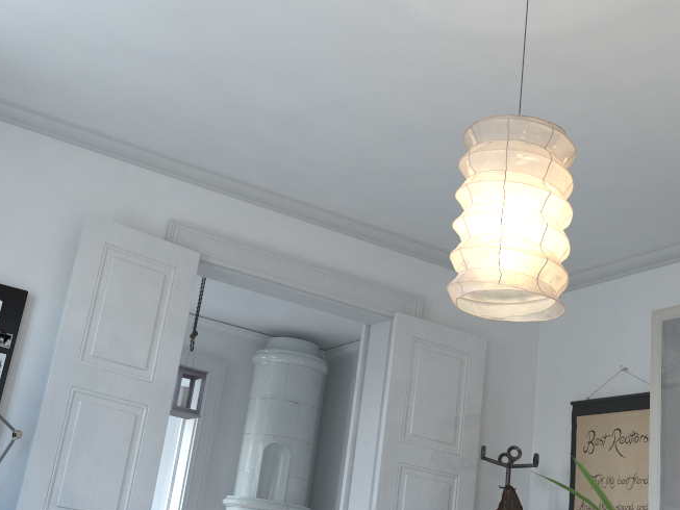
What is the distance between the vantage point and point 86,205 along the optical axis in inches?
188

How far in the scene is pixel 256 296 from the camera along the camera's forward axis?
7.27m

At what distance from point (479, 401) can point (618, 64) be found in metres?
2.62

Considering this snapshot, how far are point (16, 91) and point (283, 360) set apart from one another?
4.04 m

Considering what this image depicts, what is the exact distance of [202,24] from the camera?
3694 millimetres

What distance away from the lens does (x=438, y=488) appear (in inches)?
211

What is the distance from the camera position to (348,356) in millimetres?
8433

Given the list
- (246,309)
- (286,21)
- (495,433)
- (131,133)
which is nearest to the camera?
(286,21)

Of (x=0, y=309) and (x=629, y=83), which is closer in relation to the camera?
(x=629, y=83)

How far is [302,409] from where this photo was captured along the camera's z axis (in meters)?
7.88

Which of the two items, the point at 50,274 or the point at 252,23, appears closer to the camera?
the point at 252,23

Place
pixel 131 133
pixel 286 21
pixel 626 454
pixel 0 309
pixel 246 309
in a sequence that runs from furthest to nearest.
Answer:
pixel 246 309
pixel 626 454
pixel 131 133
pixel 0 309
pixel 286 21

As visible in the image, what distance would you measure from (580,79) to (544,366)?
8.78ft

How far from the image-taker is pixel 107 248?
462 centimetres

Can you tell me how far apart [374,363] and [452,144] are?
5.58ft

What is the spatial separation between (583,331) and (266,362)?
3134 mm

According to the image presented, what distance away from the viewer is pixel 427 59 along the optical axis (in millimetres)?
3742

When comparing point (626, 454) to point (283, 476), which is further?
point (283, 476)

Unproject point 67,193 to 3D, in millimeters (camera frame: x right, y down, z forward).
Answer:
(-1418, -322, 4726)

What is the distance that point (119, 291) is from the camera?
4.61 meters

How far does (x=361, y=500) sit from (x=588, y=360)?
5.29ft

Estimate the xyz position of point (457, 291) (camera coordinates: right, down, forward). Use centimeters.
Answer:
(33, 10, 259)

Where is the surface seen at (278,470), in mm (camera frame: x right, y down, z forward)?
(-517, 1813, 7758)
